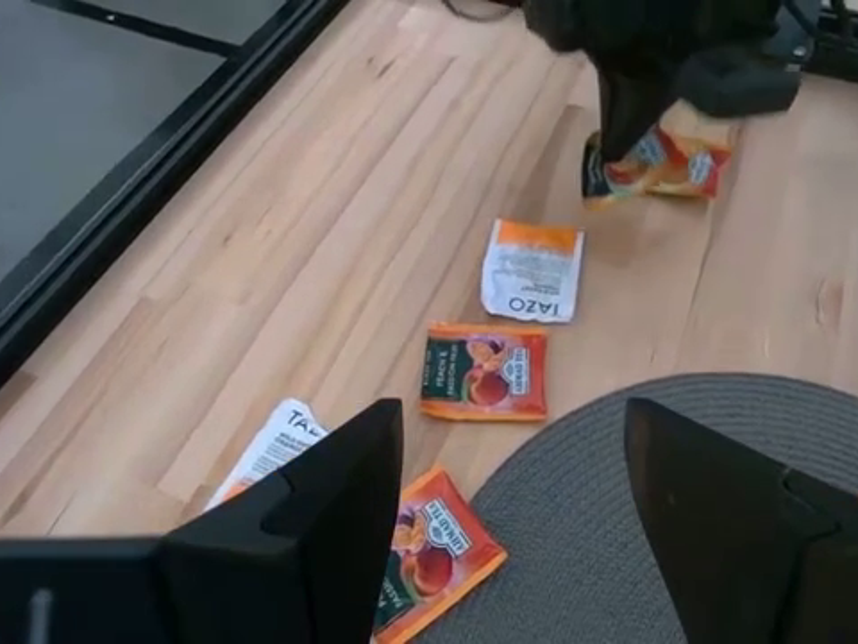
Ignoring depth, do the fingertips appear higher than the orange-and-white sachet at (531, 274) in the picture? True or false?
False.
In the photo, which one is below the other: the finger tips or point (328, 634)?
Point (328, 634).
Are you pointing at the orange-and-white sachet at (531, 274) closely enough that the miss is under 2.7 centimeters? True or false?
False.
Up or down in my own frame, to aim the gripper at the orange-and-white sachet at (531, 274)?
Down.
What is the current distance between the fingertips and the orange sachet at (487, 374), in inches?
9.7 inches.
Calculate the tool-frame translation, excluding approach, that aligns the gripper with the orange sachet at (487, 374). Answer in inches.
Right 0.1 inches and down 3.7 inches.
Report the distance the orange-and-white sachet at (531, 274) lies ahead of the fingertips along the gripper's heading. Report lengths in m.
0.284 meters.
